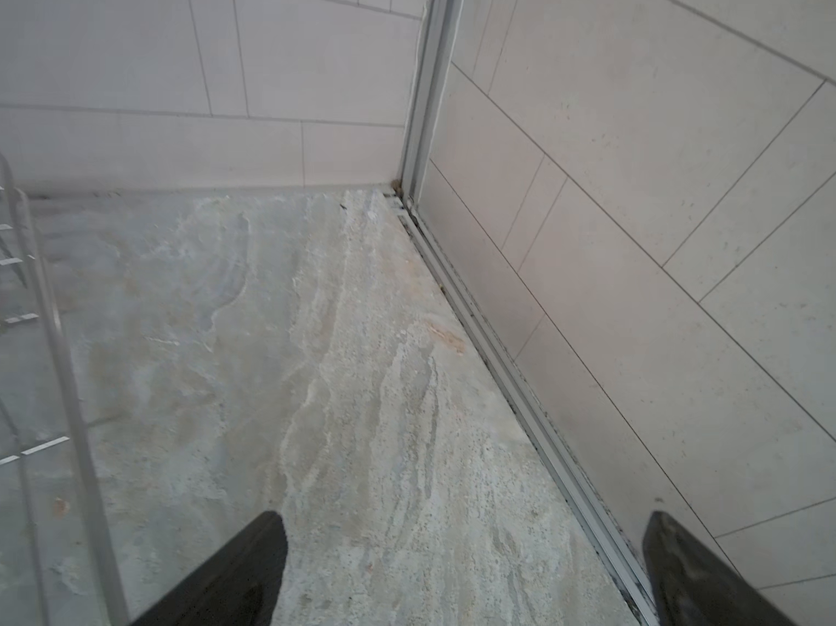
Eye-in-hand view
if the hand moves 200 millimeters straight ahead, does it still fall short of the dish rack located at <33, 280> Yep.
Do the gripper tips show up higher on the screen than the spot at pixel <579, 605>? Yep.
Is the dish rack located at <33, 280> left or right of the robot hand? Left.
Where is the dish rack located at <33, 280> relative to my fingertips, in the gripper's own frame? Left 362 millimeters / down 24 millimeters / forward 245 millimeters.
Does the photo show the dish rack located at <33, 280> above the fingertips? Yep.
